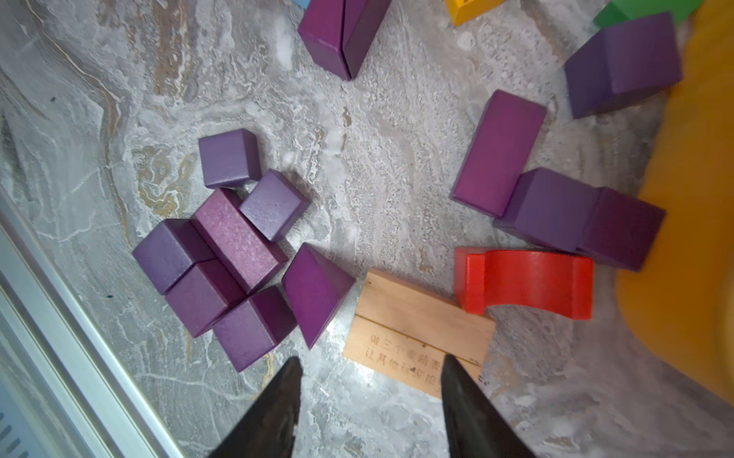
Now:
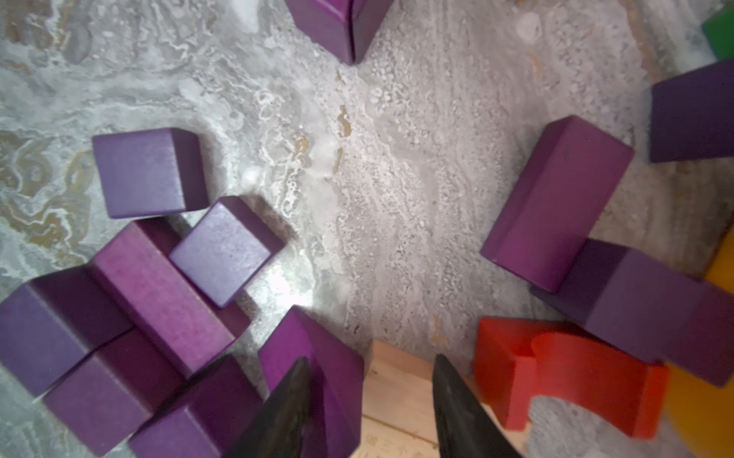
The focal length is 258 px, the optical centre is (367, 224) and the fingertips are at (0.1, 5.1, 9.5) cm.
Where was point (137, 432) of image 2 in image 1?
[218, 318]
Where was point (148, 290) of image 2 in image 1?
[225, 231]
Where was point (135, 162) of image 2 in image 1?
[220, 151]
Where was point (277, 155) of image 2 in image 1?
[305, 143]
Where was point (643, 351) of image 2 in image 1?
[564, 243]
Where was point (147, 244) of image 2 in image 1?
[225, 202]
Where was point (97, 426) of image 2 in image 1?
[194, 313]
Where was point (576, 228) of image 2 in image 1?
[512, 167]
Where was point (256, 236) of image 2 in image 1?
[292, 192]
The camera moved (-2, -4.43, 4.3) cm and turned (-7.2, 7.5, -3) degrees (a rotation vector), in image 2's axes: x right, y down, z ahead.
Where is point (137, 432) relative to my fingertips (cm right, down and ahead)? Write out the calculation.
Match in image 1: (218, 318)
Lens distortion: small
Without the rotation = (218, 318) rotated by (7.2, -7.5, 3) degrees = (171, 280)
Disparity in y = 280 - 432 = -152 px
Pixels from centre = 280 - 224 = 56 px
Depth = (focal length × move down - pixels from centre × move ahead) / disparity = (258 × (-4.43) - 56 × 4.3) / (-152) = (-1142.94 - 240.8) / (-152) = -1383.74 / (-152) = 9.1 cm
Right of the camera ≈ -8.1 cm
Down from the camera ≈ 6.9 cm
Offset = (right, down, depth) - fingertips = (-8.1, 6.9, 9.1) - (0.1, 5.1, 9.5) = (-8.2, 1.8, -0.4) cm
Would the fingertips close on that exact spot? no
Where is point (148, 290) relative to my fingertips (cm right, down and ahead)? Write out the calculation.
Match in image 1: (225, 231)
Lens distortion: small
Without the rotation = (225, 231) rotated by (7.2, -7.5, 3) degrees = (177, 189)
Disparity in y = 189 - 290 = -101 px
Pixels from centre = 189 - 224 = -35 px
Depth = (focal length × move down - pixels from centre × move ahead) / disparity = (258 × (-4.43) - (-35) × 4.3) / (-101) = (-1142.94 - (-150.5)) / (-101) = -992.44 / (-101) = 9.8 cm
Right of the camera ≈ -8.3 cm
Down from the camera ≈ 2.3 cm
Offset = (right, down, depth) - fingertips = (-8.3, 2.3, 9.8) - (0.1, 5.1, 9.5) = (-8.4, -2.8, 0.3) cm
Would the fingertips close on that exact spot? no
